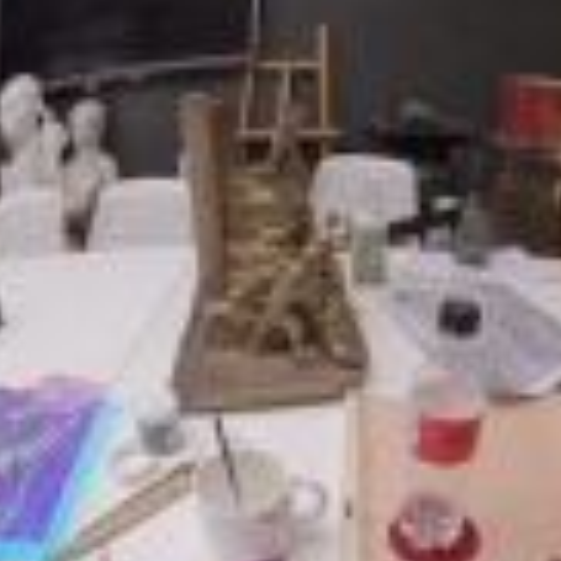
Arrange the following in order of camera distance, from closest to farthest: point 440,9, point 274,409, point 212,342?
point 274,409
point 212,342
point 440,9

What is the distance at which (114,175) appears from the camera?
2.485 meters

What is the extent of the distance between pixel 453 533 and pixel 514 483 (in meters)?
0.132

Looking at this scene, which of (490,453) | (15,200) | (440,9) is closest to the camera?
(490,453)

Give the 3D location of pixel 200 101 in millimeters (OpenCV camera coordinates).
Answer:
(-114, -234, 677)

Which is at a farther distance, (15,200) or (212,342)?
(15,200)

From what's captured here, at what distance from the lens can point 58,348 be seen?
0.889m

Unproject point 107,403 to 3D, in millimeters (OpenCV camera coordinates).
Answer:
(-241, 155, 695)

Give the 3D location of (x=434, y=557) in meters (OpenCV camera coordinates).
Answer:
(0.135, 0.257, 0.439)

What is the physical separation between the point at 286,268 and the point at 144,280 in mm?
471

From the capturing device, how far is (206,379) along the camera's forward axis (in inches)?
28.13

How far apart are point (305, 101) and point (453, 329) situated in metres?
2.358

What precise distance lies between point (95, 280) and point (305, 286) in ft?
2.113

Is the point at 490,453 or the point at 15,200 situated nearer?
the point at 490,453

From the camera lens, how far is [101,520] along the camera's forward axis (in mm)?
511

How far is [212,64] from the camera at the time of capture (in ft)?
7.889

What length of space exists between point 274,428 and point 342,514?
0.189m

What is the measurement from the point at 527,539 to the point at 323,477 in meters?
0.230

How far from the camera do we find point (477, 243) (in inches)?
44.03

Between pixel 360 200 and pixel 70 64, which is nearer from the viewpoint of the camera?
pixel 360 200

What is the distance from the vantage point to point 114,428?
2.203ft

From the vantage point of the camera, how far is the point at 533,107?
206.1 cm

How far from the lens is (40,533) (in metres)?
0.456
